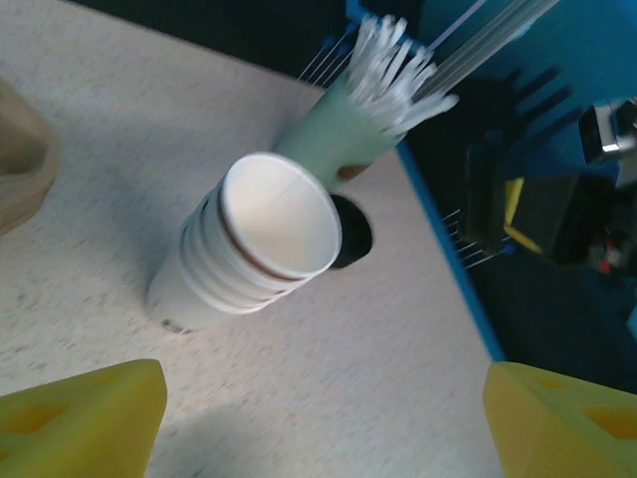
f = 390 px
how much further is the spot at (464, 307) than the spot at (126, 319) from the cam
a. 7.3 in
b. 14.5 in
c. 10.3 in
b. 14.5 in
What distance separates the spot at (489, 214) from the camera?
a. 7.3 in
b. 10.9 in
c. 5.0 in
b. 10.9 in
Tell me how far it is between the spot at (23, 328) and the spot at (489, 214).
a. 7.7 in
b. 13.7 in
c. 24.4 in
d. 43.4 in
b. 13.7 in
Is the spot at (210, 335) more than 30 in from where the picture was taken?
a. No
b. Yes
a. No
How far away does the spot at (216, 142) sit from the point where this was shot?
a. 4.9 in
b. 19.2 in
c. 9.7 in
b. 19.2 in
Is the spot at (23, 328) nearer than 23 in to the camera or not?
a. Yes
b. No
a. Yes
